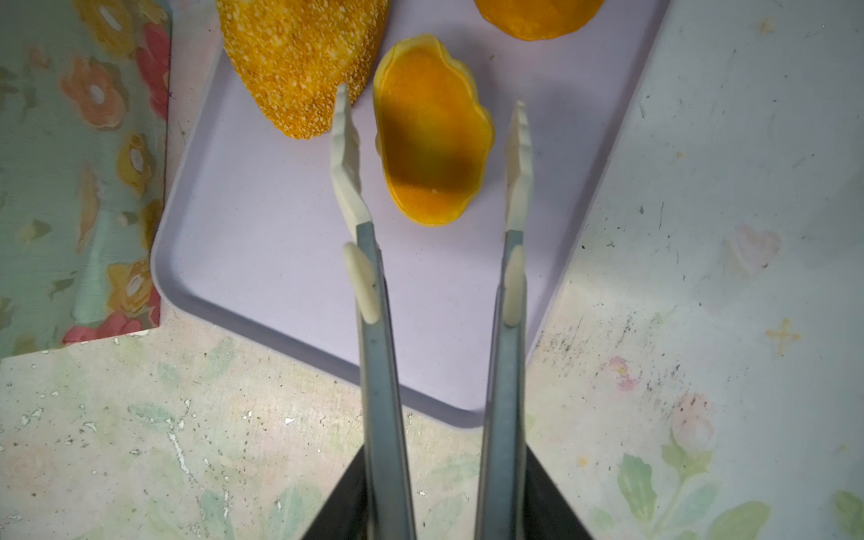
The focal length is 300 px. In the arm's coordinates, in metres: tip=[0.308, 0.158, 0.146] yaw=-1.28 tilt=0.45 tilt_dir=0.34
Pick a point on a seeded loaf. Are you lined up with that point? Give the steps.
Seeded loaf: pixel (299, 61)
Spot straight below the gripper: (440, 352)
Error right in the picture ≈ -0.079 m
Error up in the picture ≈ 0.166 m
Picture right, in the arm's axes = (cos(yaw), sin(yaw)) = (cos(-1.28), sin(-1.28)) = (0.287, -0.958)
Picture up, in the arm's axes = (-sin(yaw), cos(yaw)) = (0.958, 0.287)
Move = error right × picture right + error up × picture up = -0.079 × (0.287, -0.958) + 0.166 × (0.958, 0.287) = (0.136, 0.123) m
New position = tip + move = (0.308, 0.158) + (0.136, 0.123) = (0.444, 0.281) m
Length of the move = √(0.136² + 0.123²) = 0.183 m
Lined up (within 0.02 m)? 0.183 ≥ 0.02, so no
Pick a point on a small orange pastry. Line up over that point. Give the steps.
Small orange pastry: pixel (430, 135)
Spot straight below the gripper: (440, 352)
Error right in the picture ≈ -0.005 m
Error up in the picture ≈ 0.126 m
Picture right, in the arm's axes = (cos(yaw), sin(yaw)) = (cos(-1.28), sin(-1.28)) = (0.287, -0.958)
Picture up, in the arm's axes = (-sin(yaw), cos(yaw)) = (0.958, 0.287)
Move = error right × picture right + error up × picture up = -0.005 × (0.287, -0.958) + 0.126 × (0.958, 0.287) = (0.119, 0.041) m
New position = tip + move = (0.308, 0.158) + (0.119, 0.041) = (0.427, 0.199) m
Length of the move = √(0.119² + 0.041²) = 0.126 m
Lined up to begin with (within 0.02 m)? 0.126 ≥ 0.02, so no
